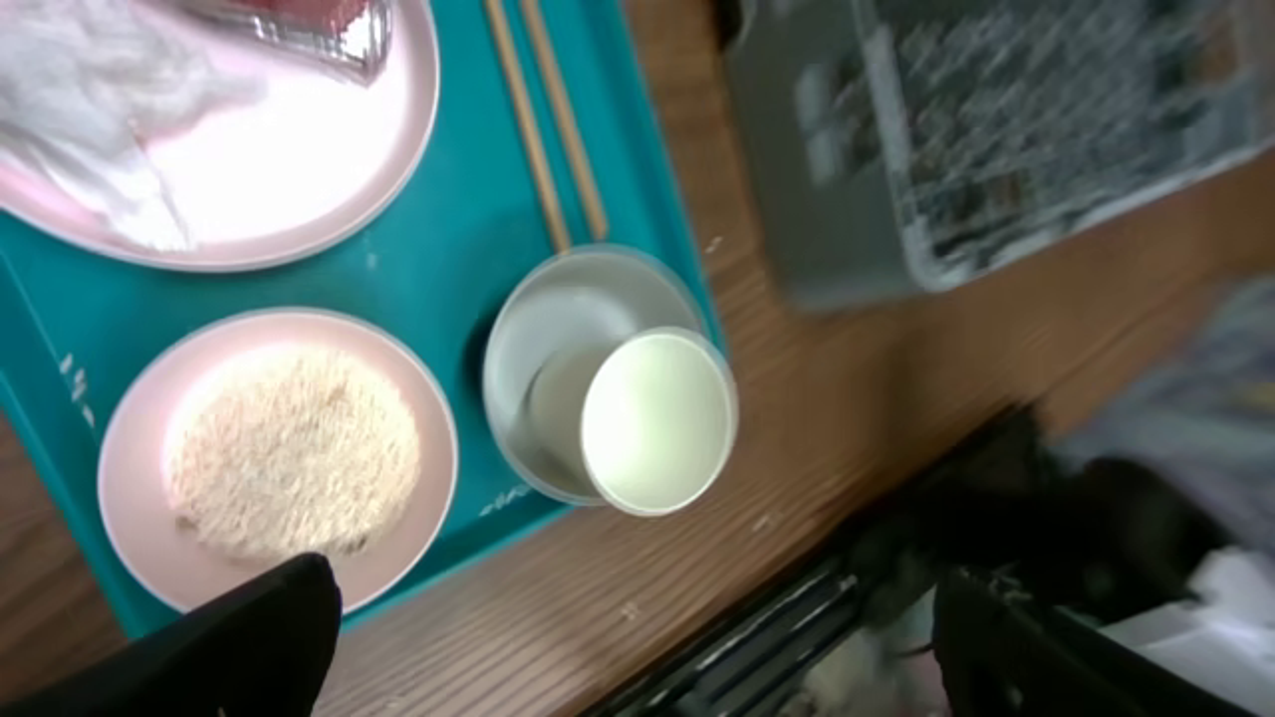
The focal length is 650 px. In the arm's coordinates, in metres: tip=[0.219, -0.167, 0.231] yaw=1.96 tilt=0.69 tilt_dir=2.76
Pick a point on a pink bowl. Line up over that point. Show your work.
Pink bowl: at (174, 566)
Where the gripper would land: (388, 444)
Error right in the picture ≈ -0.076 m
Error up in the picture ≈ -0.041 m
Picture right, in the arm's axes = (cos(yaw), sin(yaw)) = (cos(1.96), sin(1.96)) = (-0.379, 0.925)
Picture up, in the arm's axes = (-sin(yaw), cos(yaw)) = (-0.925, -0.379)
Move = error right × picture right + error up × picture up = -0.076 × (-0.379, 0.925) + (-0.041) × (-0.925, -0.379) = (0.067, -0.055) m
Goal = tip + move = (0.219, -0.167) + (0.067, -0.055) = (0.286, -0.222) m
Distance to move = √(0.067² + (-0.055)²) = 0.087 m
Lined up to begin with (within 0.02 m)? 0.087 ≥ 0.02, so no
